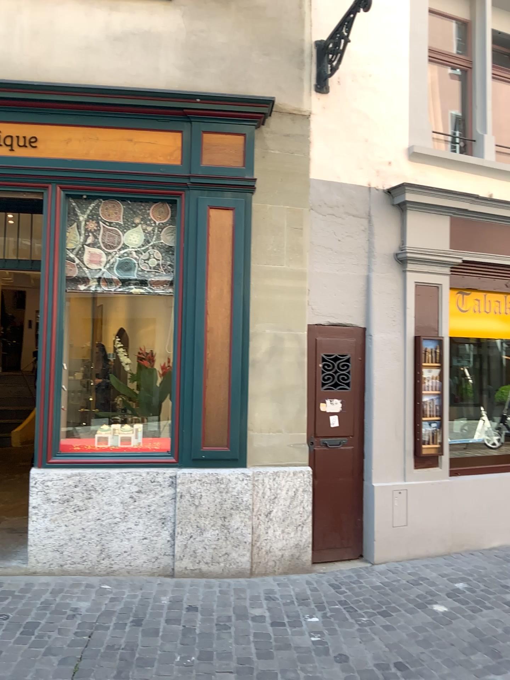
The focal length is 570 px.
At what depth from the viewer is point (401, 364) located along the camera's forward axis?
15.6 feet

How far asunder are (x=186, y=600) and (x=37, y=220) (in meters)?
2.94

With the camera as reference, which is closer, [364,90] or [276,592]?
[276,592]

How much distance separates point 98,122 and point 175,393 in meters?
2.11

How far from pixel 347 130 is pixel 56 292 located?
271 cm

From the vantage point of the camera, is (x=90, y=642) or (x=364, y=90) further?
(x=364, y=90)

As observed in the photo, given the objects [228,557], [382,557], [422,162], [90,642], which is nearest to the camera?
[90,642]

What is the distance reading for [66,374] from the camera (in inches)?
178

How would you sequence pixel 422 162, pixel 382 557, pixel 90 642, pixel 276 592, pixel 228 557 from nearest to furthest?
pixel 90 642
pixel 276 592
pixel 228 557
pixel 382 557
pixel 422 162

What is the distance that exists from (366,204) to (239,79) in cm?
143

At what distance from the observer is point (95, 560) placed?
162 inches

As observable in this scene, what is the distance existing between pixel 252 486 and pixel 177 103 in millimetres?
2907

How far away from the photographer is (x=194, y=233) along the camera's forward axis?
431 cm

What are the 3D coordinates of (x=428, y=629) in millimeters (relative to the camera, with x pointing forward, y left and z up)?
(3467, -1049, -1782)

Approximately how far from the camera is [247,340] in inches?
172

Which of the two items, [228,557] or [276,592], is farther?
[228,557]

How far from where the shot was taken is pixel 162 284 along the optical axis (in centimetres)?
443

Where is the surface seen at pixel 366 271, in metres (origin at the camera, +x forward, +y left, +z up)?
(4.74, -0.92, 0.56)

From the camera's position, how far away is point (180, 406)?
428 centimetres

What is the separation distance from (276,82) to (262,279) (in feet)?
5.20

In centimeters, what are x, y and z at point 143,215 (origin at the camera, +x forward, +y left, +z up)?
(444, 88, 96)

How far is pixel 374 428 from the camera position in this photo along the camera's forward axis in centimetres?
464

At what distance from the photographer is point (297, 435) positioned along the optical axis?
441cm
